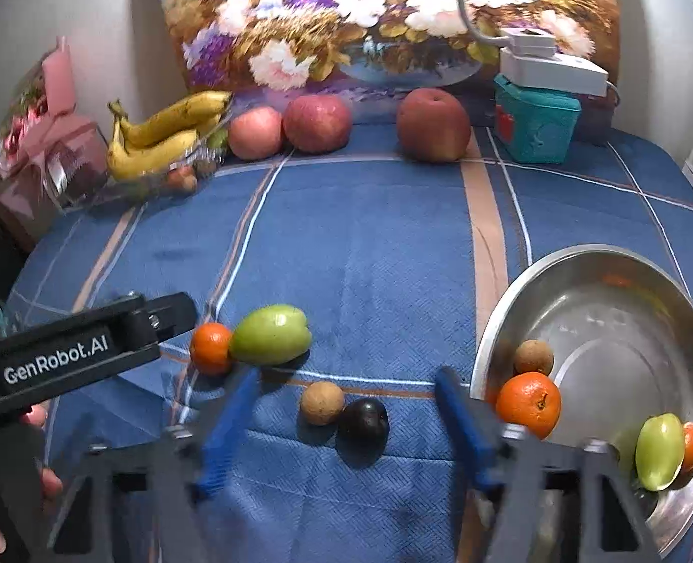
Question: Which of the blue-clothed counter at [369, 258] or the surface at [467, 454] is the shorter distance from the camera?
Answer: surface at [467, 454]

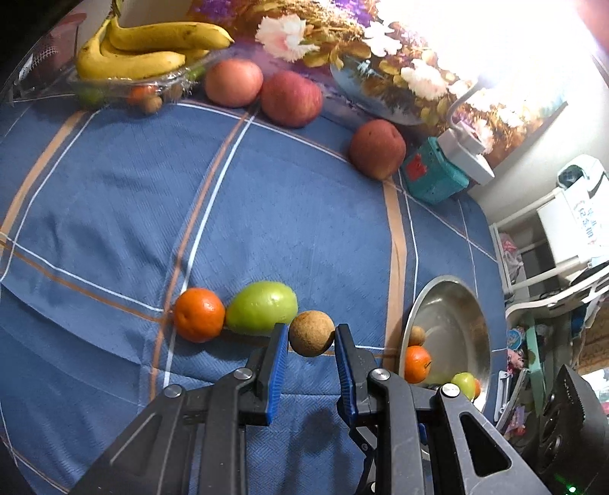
Question: Which of the small round brown fruit at [311, 333] or the bowl at [449, 300] is the shorter distance from the camera?
Answer: small round brown fruit

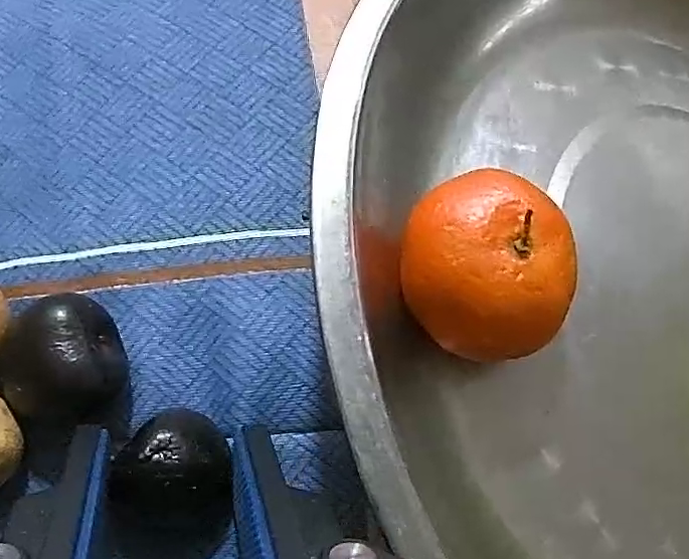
Question: Which of the surface at [97, 374] or the blue checked tablecloth at [67, 17] is the shorter distance from the camera?
Answer: surface at [97, 374]

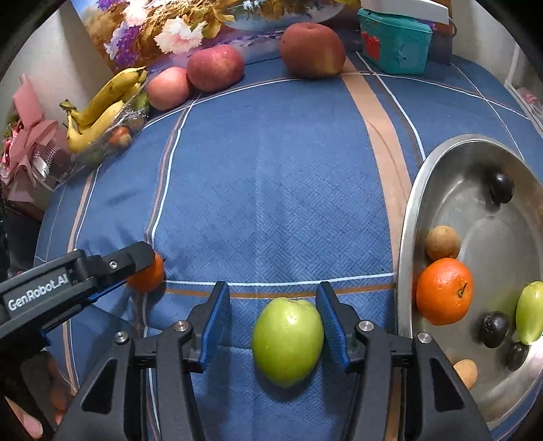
Question: Which of the surface at [267, 291] or the green fruit at [288, 340] is the shorter distance from the camera?
Answer: green fruit at [288, 340]

